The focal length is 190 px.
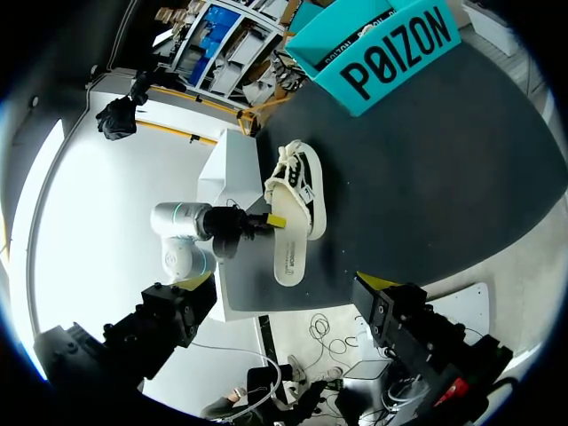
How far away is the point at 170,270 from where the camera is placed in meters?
0.396

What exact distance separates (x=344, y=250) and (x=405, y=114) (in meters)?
0.312

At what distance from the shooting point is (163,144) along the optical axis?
1667 millimetres

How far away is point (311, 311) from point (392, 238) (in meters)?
1.250

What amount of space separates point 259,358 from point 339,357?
2.954 ft

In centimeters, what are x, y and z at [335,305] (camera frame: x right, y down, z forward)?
(10.8, 20.5, 35.9)

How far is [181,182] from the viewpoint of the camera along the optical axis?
1690mm

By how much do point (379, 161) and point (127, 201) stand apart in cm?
186.1

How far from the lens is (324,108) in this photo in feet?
1.537

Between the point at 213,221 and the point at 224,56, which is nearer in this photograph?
the point at 213,221

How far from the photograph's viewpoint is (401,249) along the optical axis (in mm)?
275

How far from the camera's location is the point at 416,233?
25.8cm

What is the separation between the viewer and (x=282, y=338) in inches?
58.17

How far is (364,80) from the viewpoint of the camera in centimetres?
28.4

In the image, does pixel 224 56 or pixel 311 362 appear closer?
pixel 311 362

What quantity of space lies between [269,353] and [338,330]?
2.975 ft

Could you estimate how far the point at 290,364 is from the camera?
4.349 feet

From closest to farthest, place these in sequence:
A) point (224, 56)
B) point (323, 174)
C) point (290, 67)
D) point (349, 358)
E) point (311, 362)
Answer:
point (323, 174), point (349, 358), point (311, 362), point (290, 67), point (224, 56)

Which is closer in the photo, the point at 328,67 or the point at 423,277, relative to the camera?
the point at 423,277

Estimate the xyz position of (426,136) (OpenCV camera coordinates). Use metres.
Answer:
(0.259, -0.138, 0.252)

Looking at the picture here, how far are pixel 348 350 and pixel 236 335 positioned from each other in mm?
1030

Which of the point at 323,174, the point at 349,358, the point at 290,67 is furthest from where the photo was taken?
the point at 290,67

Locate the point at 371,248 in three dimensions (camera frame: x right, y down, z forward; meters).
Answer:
(0.161, 0.071, 0.322)
